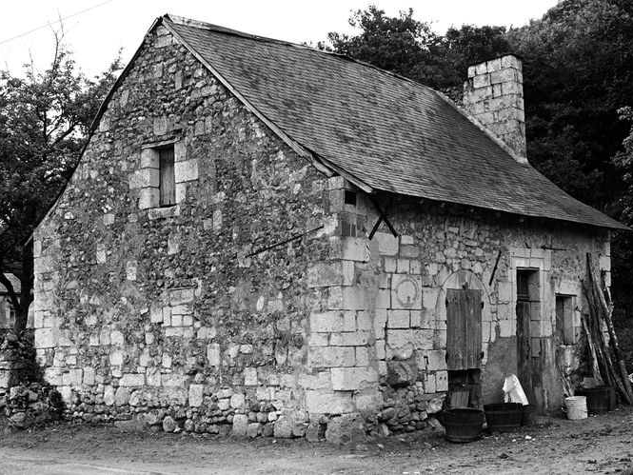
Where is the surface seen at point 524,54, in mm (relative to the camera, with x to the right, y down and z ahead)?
(7267, -6401, 31569)

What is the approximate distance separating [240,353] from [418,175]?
377 cm

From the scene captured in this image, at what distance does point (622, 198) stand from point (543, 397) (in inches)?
419

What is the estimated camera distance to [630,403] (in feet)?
55.2

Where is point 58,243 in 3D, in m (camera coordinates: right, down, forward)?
(-4.56, 0.10, 15.80)

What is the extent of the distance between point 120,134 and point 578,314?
9.07 m

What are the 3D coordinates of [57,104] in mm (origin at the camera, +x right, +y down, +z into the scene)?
(-6739, -3469, 23274)

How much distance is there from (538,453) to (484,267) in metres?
3.80

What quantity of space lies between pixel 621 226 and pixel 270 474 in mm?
10267

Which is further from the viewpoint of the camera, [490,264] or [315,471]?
[490,264]

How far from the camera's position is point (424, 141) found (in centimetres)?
1562

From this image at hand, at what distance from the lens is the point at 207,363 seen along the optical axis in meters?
13.3

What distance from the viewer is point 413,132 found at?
15747 mm

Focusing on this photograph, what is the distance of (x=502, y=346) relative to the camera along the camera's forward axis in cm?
1489

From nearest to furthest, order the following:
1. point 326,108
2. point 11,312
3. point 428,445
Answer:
point 428,445 → point 326,108 → point 11,312

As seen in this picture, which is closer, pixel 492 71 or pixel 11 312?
pixel 492 71

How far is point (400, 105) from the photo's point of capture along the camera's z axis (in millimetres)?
16776

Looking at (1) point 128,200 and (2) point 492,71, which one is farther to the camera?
(2) point 492,71

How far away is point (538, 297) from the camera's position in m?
15.9

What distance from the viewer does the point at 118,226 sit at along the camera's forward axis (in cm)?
1485

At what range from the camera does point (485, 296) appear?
47.6ft

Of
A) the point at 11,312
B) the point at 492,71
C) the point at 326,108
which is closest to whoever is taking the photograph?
the point at 326,108

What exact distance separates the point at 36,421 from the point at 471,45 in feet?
75.8
